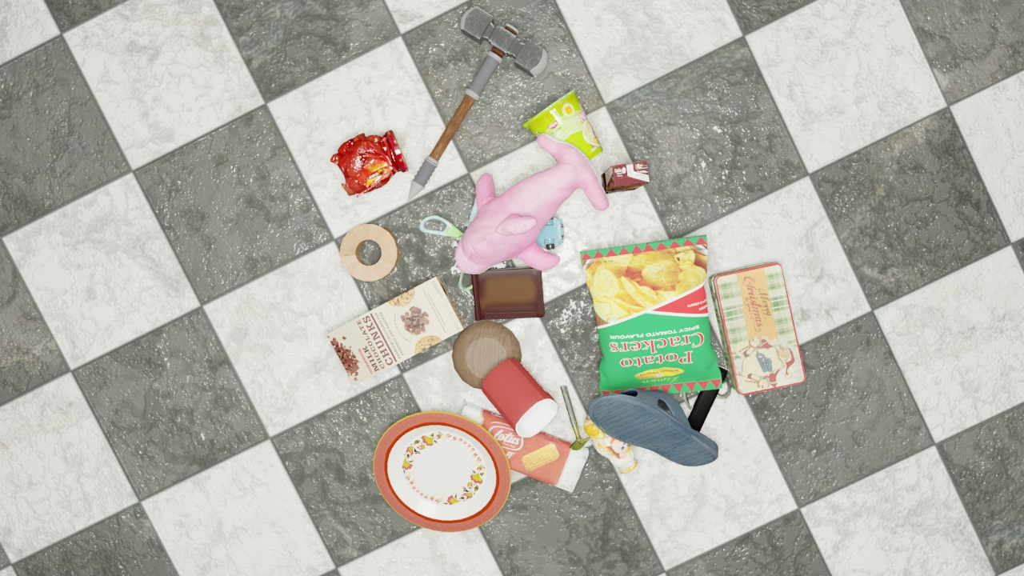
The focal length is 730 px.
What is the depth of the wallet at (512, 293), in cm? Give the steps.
Opposite edges: (472, 293), (543, 294)
Physical size: about 11.6 cm
Size in pixels = sqrt((543 - 472)^2 + (294 - 293)^2) = 71 px
Depth = focal length * physical size / size in pixels = 730 * 11.6 / 71 = 119.3 cm
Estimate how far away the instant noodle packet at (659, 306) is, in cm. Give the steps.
Opposite edges: (654, 241), (675, 394)
Physical size: about 24.6 cm
Size in pixels = sqrt((675 - 654)^2 + (394 - 241)^2) = 154 px
Depth = focal length * physical size / size in pixels = 730 * 24.6 / 154 = 116.6 cm
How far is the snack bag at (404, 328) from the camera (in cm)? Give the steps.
Opposite edges: (339, 359), (452, 301)
Physical size: about 20.6 cm
Size in pixels = sqrt((452 - 339)^2 + (359 - 301)^2) = 127 px
Depth = focal length * physical size / size in pixels = 730 * 20.6 / 127 = 118.4 cm
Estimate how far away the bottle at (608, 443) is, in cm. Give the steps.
Opposite edges: (585, 416), (636, 467)
Physical size: about 11.8 cm
Size in pixels = sqrt((636 - 585)^2 + (467 - 416)^2) = 72 px
Depth = focal length * physical size / size in pixels = 730 * 11.8 / 72 = 119.6 cm
